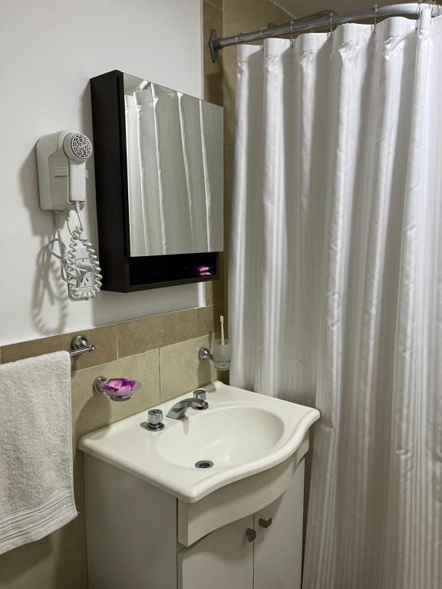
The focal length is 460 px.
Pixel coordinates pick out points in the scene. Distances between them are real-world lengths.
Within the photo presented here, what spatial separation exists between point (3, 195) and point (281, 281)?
3.26ft

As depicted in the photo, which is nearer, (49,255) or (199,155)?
(49,255)

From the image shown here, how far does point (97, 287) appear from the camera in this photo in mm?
1309

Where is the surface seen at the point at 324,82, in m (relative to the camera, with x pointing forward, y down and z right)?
(1.59, -0.74, 0.36)

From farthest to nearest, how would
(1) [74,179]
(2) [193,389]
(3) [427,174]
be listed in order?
(2) [193,389] → (3) [427,174] → (1) [74,179]

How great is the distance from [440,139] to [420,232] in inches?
11.7

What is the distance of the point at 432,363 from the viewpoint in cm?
152

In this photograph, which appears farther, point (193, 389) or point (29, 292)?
point (193, 389)

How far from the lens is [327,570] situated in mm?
1729

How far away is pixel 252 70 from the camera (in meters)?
1.71

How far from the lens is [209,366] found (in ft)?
6.06

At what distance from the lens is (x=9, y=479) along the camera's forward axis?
1.13 meters

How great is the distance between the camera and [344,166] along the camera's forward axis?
5.02 feet

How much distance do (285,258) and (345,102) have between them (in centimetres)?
57

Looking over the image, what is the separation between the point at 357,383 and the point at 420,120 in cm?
89

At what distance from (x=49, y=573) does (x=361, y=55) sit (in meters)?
1.86

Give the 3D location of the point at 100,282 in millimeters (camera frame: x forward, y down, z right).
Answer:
(1321, -34, -349)

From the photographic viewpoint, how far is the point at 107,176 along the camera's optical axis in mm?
1357

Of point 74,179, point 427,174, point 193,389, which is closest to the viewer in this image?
point 74,179

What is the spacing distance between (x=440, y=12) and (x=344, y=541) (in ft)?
6.00

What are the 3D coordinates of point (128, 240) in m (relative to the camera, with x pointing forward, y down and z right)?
(1.34, -0.16, -0.27)

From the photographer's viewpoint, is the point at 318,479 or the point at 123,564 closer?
the point at 123,564

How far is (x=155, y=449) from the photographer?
133 centimetres
